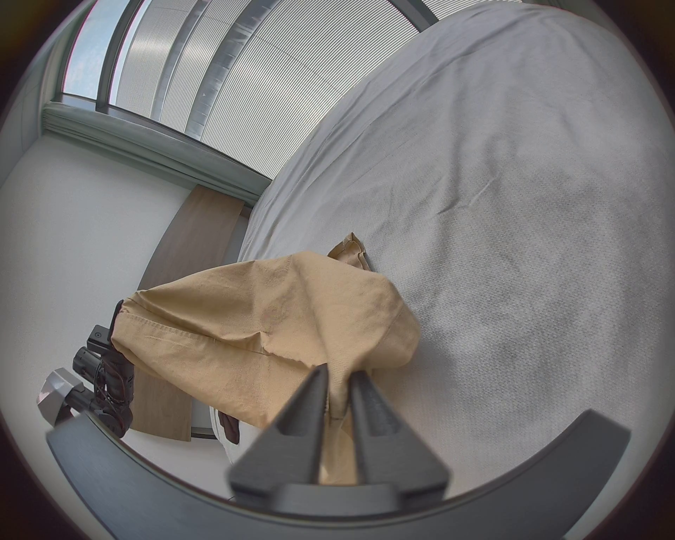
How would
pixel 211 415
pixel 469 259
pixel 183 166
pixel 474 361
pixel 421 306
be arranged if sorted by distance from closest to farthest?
pixel 474 361 → pixel 469 259 → pixel 421 306 → pixel 211 415 → pixel 183 166

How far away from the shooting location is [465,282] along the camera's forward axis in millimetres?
123

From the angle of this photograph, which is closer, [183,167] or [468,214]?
[468,214]

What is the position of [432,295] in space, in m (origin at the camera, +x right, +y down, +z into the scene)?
(0.080, 0.021, 0.141)

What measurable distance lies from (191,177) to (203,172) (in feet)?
0.37

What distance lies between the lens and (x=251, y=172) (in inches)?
42.61

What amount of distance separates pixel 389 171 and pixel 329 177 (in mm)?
185

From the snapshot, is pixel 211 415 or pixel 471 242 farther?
pixel 211 415

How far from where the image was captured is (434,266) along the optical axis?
147mm

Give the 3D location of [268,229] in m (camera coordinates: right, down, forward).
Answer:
(-0.251, -0.152, 0.634)

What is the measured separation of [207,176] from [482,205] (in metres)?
1.45

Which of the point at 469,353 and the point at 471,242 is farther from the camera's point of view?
the point at 471,242

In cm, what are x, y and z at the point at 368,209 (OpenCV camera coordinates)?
(4.3, -8.4, 24.0)

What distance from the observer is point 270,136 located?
95.8cm

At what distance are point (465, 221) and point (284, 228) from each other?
450mm

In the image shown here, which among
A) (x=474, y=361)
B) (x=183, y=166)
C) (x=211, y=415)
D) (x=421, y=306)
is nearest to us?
(x=474, y=361)

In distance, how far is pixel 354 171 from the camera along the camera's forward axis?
30.4 cm

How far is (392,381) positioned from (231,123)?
143.3 cm

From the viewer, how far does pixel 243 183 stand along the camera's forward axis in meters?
1.11

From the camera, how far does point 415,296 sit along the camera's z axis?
153 mm

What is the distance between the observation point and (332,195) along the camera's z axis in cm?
33.5

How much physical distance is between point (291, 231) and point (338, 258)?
23.9 cm

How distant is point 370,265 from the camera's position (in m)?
0.21
